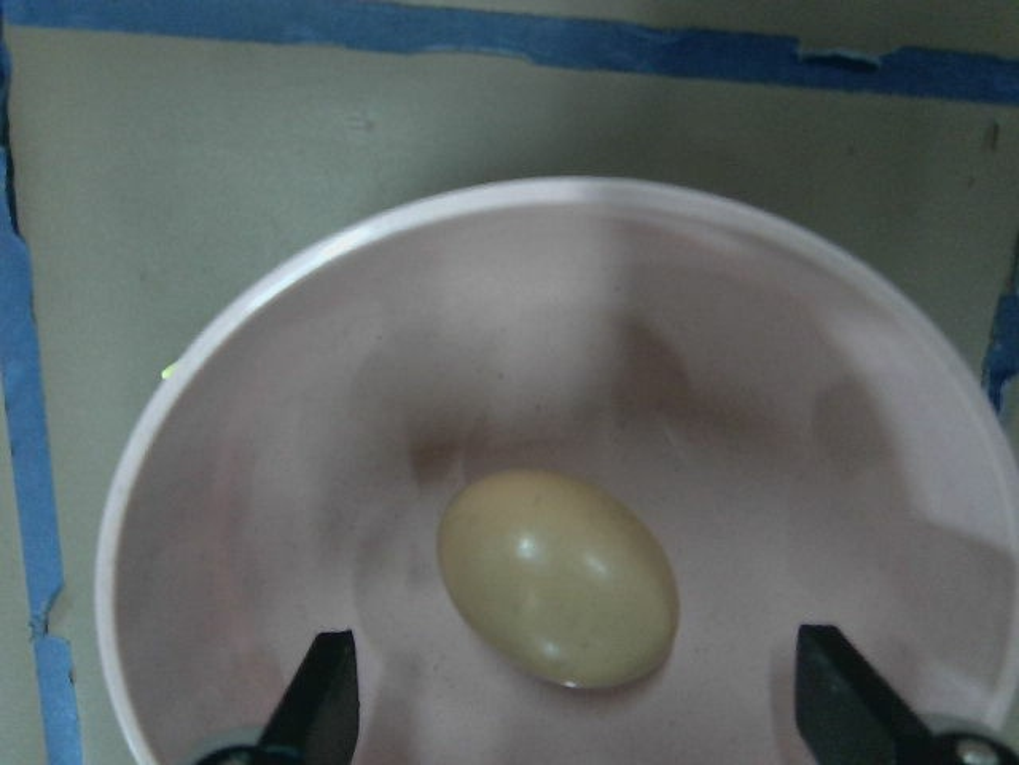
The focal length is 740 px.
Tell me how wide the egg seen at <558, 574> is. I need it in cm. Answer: 4.1 centimeters
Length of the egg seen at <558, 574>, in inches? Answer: 2.3 inches
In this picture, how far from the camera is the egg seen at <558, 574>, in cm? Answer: 15.3 centimeters
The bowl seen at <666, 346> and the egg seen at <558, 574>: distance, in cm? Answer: 5.5 centimeters
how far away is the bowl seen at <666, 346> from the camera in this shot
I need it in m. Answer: 0.164 meters
